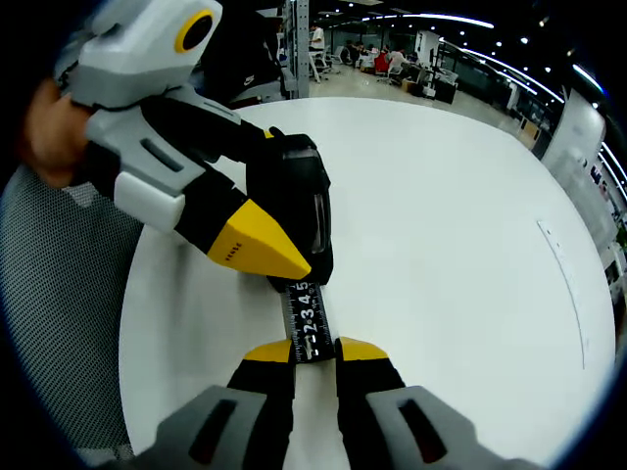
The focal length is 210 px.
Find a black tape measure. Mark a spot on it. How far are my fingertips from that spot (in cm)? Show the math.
Where the fingertips would meet: at (323, 336), depth: about 12.5 cm
Black tape measure: at (308, 322), depth: about 11.6 cm
Forward = object depth - fingertip depth = 11.6 - 12.5 = -0.9 cm
Right of the fingertips: about -1.0 cm
Down from the fingertips: about -1.4 cm
Straight-line distance = sqrt(forward^2 + right^2 + down^2) = sqrt((-0.9)^2 + (-1.0)^2 + (-1.4)^2) = 1.9 cm
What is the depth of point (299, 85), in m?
0.716
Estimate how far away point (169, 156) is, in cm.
6.5
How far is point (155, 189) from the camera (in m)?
0.057
